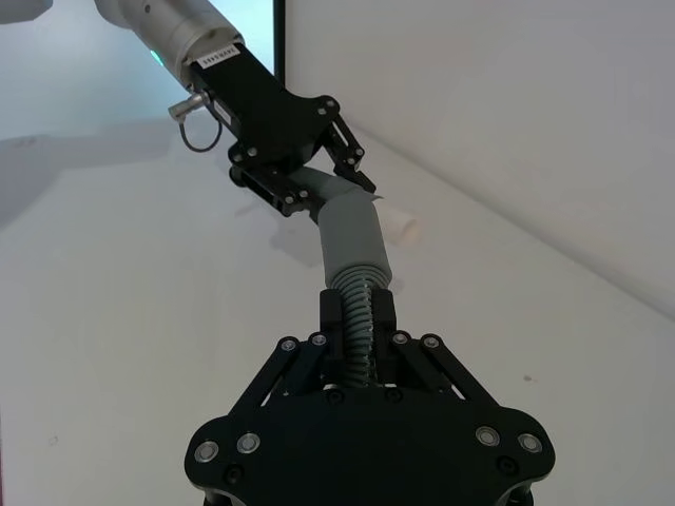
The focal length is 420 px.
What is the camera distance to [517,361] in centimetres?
30.0

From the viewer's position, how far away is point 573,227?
399 millimetres

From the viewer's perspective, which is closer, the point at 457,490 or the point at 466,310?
the point at 457,490

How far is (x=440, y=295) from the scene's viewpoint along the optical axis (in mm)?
348

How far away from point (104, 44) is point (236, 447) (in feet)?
2.461

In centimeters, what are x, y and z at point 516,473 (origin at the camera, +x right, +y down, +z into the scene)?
(4.1, 5.2, 9.6)

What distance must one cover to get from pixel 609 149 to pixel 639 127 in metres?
0.028

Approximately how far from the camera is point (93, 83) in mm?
677

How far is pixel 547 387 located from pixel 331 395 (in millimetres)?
227

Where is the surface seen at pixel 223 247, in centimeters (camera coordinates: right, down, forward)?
(-11.1, -0.5, 39.4)

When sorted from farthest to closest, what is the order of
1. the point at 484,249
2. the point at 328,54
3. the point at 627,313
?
1. the point at 328,54
2. the point at 484,249
3. the point at 627,313

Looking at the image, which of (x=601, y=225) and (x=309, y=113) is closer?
(x=309, y=113)

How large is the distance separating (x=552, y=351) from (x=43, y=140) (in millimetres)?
659

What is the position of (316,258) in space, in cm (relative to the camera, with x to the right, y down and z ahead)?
(-2.1, 0.6, 38.4)

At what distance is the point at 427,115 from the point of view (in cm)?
49.8

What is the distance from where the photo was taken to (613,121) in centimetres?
33.6

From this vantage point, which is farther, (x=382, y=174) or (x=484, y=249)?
(x=382, y=174)

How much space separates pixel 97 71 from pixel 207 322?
1.872 feet

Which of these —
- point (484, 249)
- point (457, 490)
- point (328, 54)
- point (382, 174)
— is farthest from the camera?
point (328, 54)

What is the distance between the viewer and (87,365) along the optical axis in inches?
11.74

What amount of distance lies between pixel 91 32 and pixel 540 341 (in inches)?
29.35

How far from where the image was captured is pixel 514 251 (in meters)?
0.390

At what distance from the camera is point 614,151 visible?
344 mm
